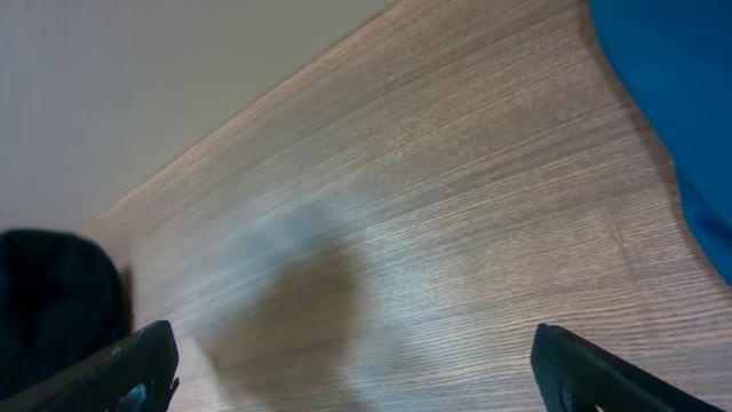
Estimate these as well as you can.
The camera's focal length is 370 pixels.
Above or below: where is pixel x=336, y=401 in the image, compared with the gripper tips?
Below.
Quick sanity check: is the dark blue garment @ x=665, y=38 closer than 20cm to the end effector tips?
Nope.
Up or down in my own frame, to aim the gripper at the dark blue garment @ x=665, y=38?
Up.
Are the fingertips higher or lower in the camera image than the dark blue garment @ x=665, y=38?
Lower.
